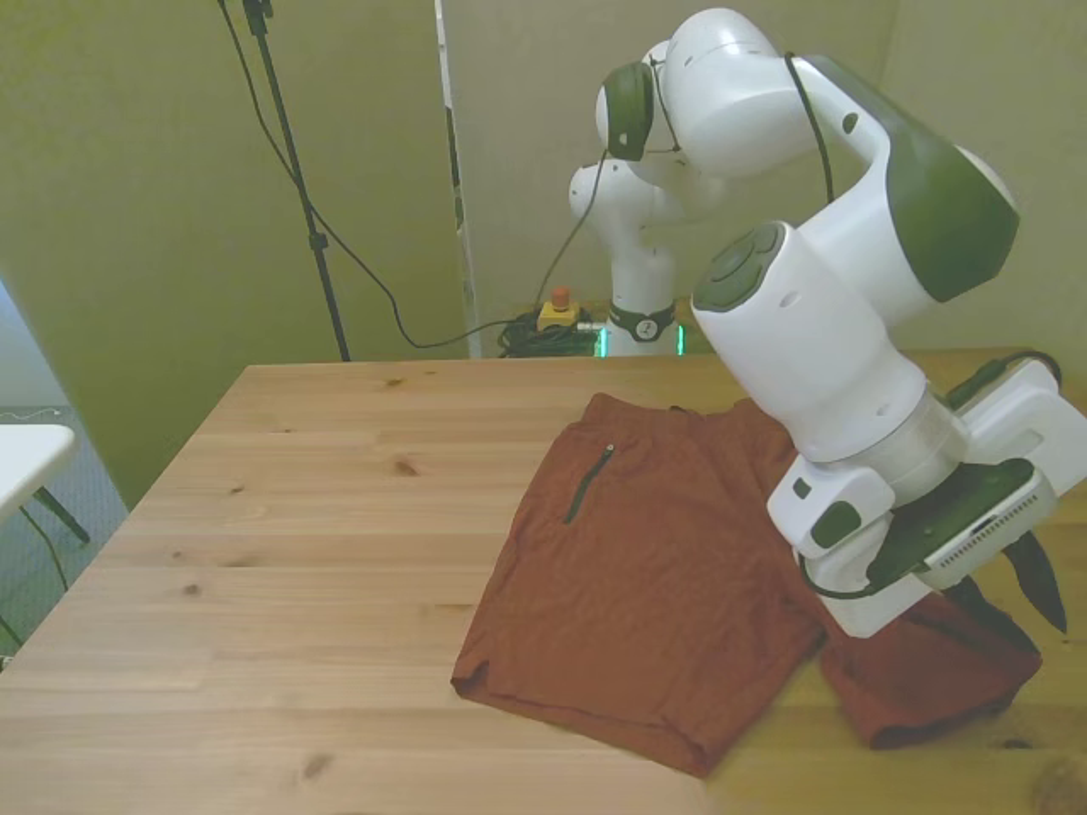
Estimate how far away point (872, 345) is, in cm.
37.7
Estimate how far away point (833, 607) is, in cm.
43.5
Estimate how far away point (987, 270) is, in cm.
40.8
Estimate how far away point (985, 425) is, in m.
0.41
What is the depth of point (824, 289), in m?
0.37
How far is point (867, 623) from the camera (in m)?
0.44
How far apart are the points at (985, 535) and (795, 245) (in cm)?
22.6
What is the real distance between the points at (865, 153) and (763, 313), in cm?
17.6
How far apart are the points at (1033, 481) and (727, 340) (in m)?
0.21
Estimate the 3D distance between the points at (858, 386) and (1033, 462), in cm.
13.5
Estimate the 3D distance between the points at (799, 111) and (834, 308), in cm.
22.7
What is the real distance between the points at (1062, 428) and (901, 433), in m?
0.11
